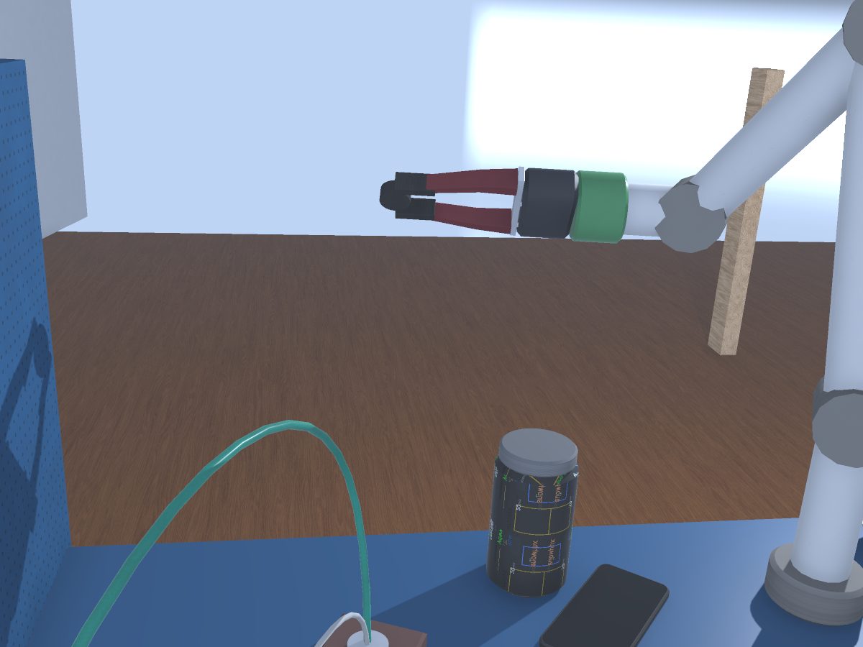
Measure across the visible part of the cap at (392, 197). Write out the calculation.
Physical size ~ 3.3 cm
Edges: (381, 187), (405, 208)
Size in the image = sqrt((405 - 381)**2 + (208 - 187)**2) = 32 px
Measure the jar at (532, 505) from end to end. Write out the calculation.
Physical size ~ 14.8 cm
Edges: (524, 597), (540, 429)
Size in the image = sqrt((540 - 524)**2 + (597 - 429)**2) = 169 px
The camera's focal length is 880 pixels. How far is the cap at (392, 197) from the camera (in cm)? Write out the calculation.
Distance = focal length * physical size / size in the image = 880 * 3.3 / 32 = 90.8 cm
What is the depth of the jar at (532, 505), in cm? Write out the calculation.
Distance = focal length * physical size / size in the image = 880 * 14.8 / 169 = 77.1 cm
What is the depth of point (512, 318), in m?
3.849
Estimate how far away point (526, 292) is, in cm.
423.9
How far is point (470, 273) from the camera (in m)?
4.521
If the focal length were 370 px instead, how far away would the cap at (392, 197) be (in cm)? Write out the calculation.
Distance = focal length * physical size / size in the image = 370 * 3.3 / 32 = 38.2 cm
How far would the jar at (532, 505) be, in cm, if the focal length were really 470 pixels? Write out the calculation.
Distance = focal length * physical size / size in the image = 470 * 14.8 / 169 = 41.2 cm
